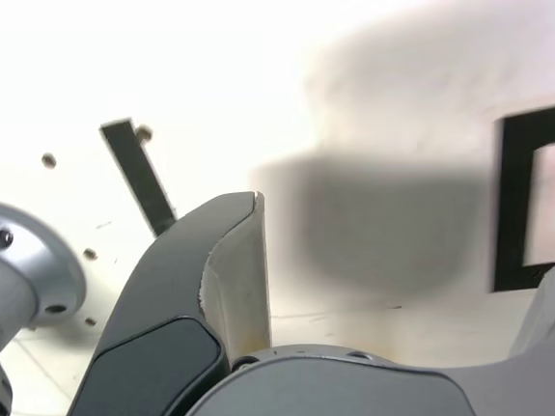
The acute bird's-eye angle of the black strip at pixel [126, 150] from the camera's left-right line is 74°.
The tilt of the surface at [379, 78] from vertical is 90°.
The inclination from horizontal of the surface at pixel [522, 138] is 0°.
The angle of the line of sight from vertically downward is 30°.
